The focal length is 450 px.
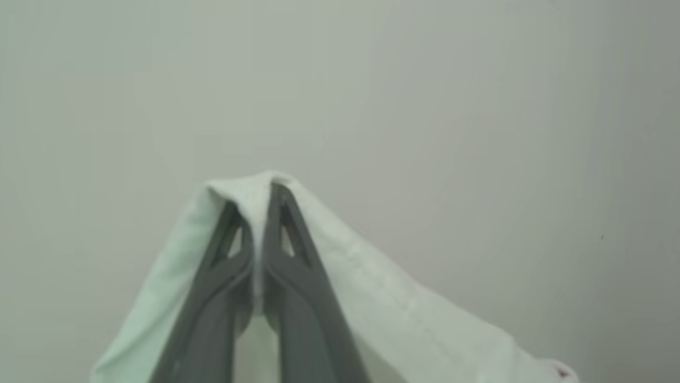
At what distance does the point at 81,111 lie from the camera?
1.109 feet

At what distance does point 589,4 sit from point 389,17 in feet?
0.940

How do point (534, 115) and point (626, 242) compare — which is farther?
point (626, 242)

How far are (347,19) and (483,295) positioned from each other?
1.225ft

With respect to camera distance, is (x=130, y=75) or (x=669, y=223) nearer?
(x=130, y=75)

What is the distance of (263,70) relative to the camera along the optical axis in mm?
417

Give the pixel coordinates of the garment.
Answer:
(455, 381)

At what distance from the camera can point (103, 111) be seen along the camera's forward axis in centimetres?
34.7

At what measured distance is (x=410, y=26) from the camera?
0.492 metres

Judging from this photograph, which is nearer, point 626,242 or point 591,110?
point 591,110

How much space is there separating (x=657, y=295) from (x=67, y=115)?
2.831ft

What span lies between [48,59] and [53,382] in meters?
0.276

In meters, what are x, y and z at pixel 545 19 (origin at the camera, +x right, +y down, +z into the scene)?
(0.239, -0.204, 0.574)

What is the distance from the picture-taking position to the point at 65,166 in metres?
0.336

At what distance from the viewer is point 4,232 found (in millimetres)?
316

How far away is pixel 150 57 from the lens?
36.2 centimetres

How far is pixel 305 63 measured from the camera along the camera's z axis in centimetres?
43.8

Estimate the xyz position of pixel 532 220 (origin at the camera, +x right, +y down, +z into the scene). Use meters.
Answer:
(0.242, 0.037, 0.624)
